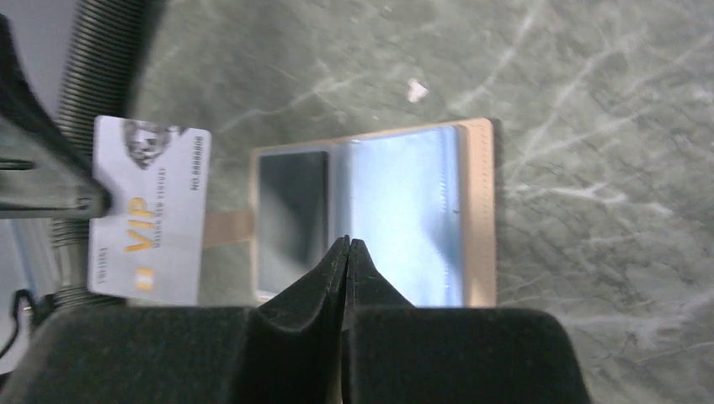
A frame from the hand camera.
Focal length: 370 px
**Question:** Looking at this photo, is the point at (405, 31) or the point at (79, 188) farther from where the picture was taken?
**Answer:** The point at (405, 31).

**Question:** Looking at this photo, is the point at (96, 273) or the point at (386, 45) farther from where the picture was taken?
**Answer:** The point at (386, 45).

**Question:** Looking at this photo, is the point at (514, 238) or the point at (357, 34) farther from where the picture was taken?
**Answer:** The point at (357, 34).

